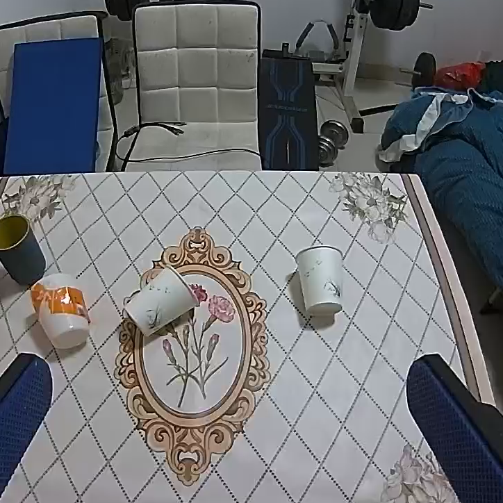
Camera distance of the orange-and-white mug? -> 0.551 m
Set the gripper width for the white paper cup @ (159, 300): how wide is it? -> 0.089 m
